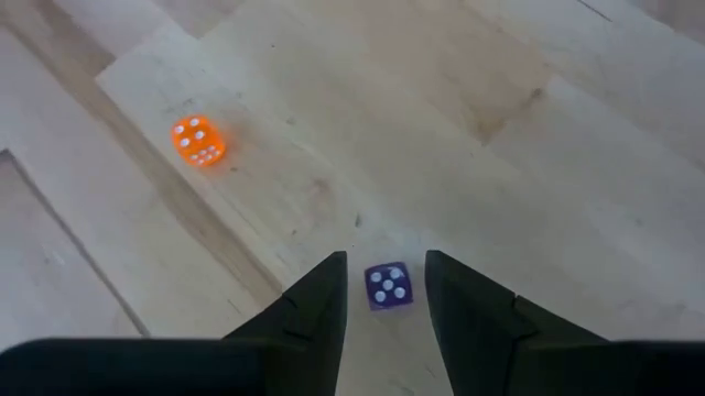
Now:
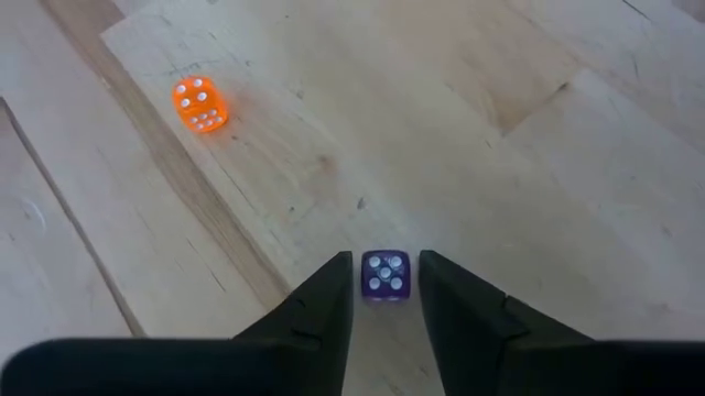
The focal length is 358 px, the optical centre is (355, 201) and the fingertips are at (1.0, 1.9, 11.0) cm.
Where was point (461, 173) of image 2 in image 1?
[448, 184]
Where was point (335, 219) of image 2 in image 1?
[335, 238]
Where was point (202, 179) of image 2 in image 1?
[208, 212]
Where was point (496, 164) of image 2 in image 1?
[480, 173]
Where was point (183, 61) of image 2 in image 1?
[177, 97]
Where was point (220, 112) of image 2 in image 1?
[218, 147]
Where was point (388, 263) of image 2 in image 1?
[389, 275]
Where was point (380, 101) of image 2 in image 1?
[366, 122]
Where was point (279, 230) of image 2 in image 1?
[285, 253]
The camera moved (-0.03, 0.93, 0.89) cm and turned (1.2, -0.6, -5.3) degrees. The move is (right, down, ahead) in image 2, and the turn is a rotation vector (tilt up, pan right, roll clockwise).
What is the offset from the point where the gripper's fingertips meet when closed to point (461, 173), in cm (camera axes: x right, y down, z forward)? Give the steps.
Match in image 1: (448, 184)
Lens distortion: small
Without the rotation = (448, 184) rotated by (-1.2, 0.6, 5.3) degrees = (453, 200)
Parallax in y = 200 − 173 = 27 px
Pixels from centre = 200 − 201 = -1 px
Depth = (focal length × move down − pixels from centre × move ahead) / parallax = (358 × 0.93 − (-1) × 0.89) / 27 = (332.94 − (-0.89)) / 27 = 333.83 / 27 = 12.4 cm
Right of the camera = (x − centre x) × depth / focal length = (461 − 355) × 12.4 / 358 = 3.7 cm
Down from the camera = (y − centre y) × depth / focal length = (173 − 201) × 12.4 / 358 = -1.0 cm
From the fingertips = (right, down, depth) − fingertips = (3.7, -1.0, 12.4) − (1.0, 1.9, 11.0) = (2.7, -2.9, 1.4) cm
Between the fingers? no
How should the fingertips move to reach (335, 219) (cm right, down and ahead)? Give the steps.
Match in image 1: (335, 238)
Lens distortion: small
Without the rotation = (335, 238) rotated by (-1.2, 0.6, 5.3) degrees = (335, 244)
Parallax in y = 244 − 219 = 25 px
Pixels from centre = 244 − 201 = 43 px
Depth = (focal length × move down − pixels from centre × move ahead) / parallax = (358 × 0.93 − 43 × 0.89) / 25 = (332.94 − 38.27) / 25 = 294.67 / 25 = 11.8 cm
Right of the camera = (x − centre x) × depth / focal length = (335 − 355) × 11.8 / 358 = -0.7 cm
Down from the camera = (y − centre y) × depth / focal length = (219 − 201) × 11.8 / 358 = 0.6 cm
From the fingertips = (right, down, depth) − fingertips = (-0.7, 0.6, 11.8) − (1.0, 1.9, 11.0) = (-1.7, -1.3, 0.8) cm
Between the fingers? maybe
